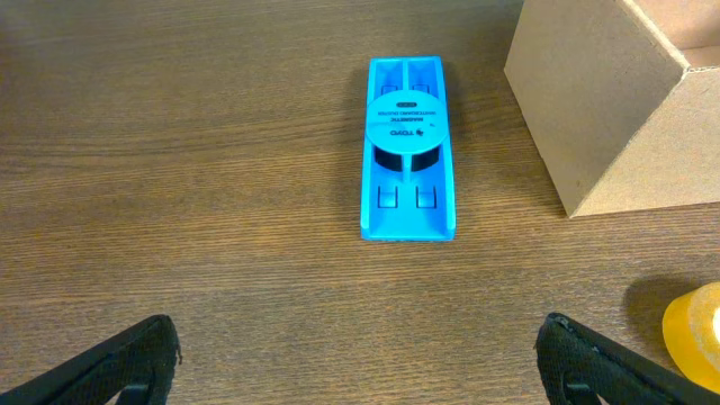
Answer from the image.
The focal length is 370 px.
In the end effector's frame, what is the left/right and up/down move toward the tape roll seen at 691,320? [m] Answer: 0.148 right, 0.045 down
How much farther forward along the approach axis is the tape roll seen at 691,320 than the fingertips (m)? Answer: 0.052
